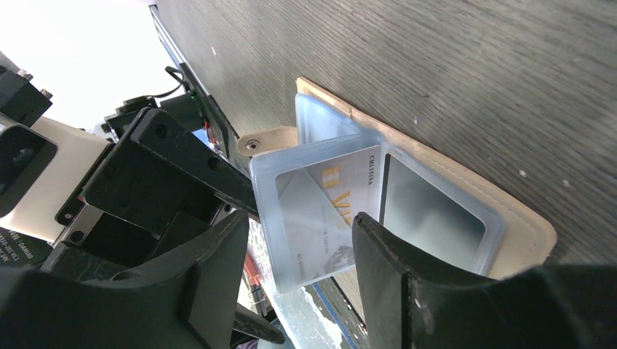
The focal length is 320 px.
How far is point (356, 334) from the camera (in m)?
0.317
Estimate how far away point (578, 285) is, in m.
0.033
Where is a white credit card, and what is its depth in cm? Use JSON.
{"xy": [328, 190], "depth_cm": 15.5}
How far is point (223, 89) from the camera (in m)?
0.392
